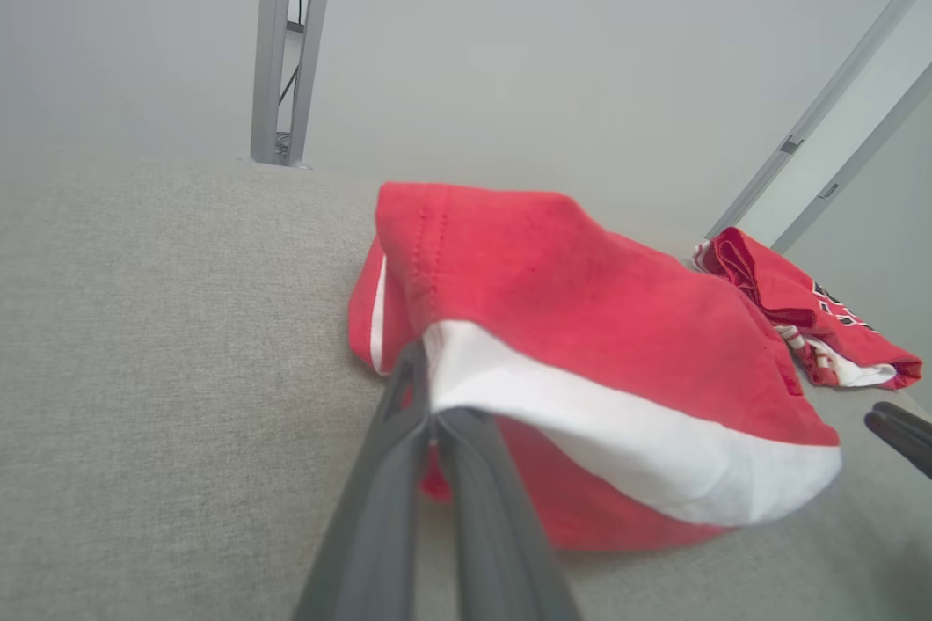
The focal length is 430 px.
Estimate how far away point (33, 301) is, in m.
0.166
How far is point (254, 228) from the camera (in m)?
0.248
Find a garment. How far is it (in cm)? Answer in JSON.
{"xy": [847, 355], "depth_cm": 35.6}
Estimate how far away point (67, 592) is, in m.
0.109
